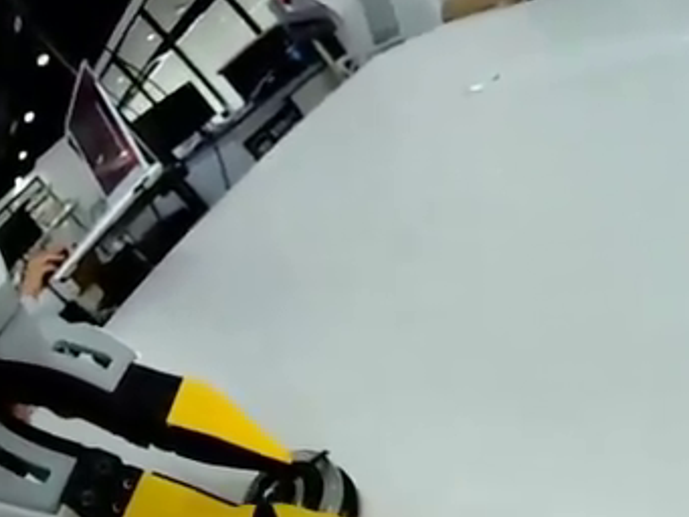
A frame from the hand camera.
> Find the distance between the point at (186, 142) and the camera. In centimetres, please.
243.5 cm
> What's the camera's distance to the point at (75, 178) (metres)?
4.067 m
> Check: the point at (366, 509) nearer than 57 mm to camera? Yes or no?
No
